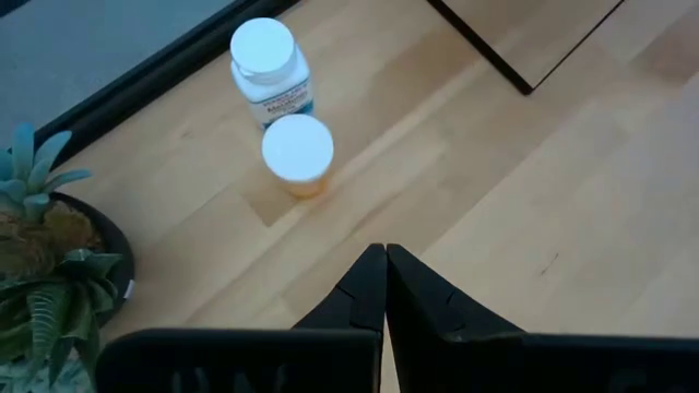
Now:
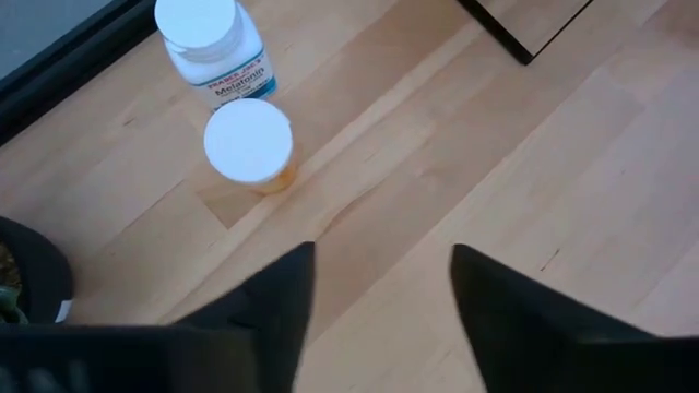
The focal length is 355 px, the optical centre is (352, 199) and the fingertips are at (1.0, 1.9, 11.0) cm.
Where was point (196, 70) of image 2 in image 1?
[255, 90]
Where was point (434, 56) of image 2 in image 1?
[448, 86]
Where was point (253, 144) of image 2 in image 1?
[302, 150]
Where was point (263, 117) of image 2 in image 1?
[311, 129]
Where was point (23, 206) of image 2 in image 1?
[101, 198]
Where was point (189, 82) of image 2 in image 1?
[249, 100]
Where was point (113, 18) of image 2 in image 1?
[187, 45]
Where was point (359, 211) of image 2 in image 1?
[382, 215]
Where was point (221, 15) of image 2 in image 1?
[282, 46]
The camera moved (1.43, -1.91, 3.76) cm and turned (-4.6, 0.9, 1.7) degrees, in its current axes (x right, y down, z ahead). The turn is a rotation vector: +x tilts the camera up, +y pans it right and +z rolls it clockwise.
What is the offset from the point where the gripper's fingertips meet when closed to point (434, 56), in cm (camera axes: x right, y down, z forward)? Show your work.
In image 1: (448, 86)
Lens distortion: small
Corrected for the turn = (448, 86) rotated by (4.6, -0.9, -1.7) degrees = (441, 51)
Shift in x = 441 - 434 = 7 px, too small to triangulate
Estimated depth: about 26.2 cm
Right of the camera: about 6.1 cm
Down from the camera: about -10.7 cm
From the fingertips = (right, down, depth) - fingertips = (6.1, -10.7, 26.2) - (1.0, 1.9, 11.0) = (5.1, -12.6, 15.2) cm
Between the fingers? no
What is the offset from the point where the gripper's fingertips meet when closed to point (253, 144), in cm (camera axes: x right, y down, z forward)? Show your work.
In image 1: (302, 150)
Lens distortion: small
Corrected for the turn = (302, 150) rotated by (4.6, -0.9, -1.7) degrees = (294, 122)
Shift in x = 294 - 253 = 41 px
Pixels from centre = 294 - 352 = -58 px
Depth = (focal length * move right - pixels from centre * move ahead) / shift = (355 * 1.43 - (-58) * 3.76) / 41 = (507.65 - (-218.08)) / 41 = 725.73 / 41 = 17.7 cm
Right of the camera = (x - centre x) * depth / focal length = (253 - 352) * 17.7 / 355 = -4.9 cm
Down from the camera = (y - centre y) * depth / focal length = (144 - 199) * 17.7 / 355 = -2.7 cm
From the fingertips = (right, down, depth) - fingertips = (-4.9, -2.7, 17.7) - (1.0, 1.9, 11.0) = (-5.9, -4.6, 6.7) cm
Between the fingers? no
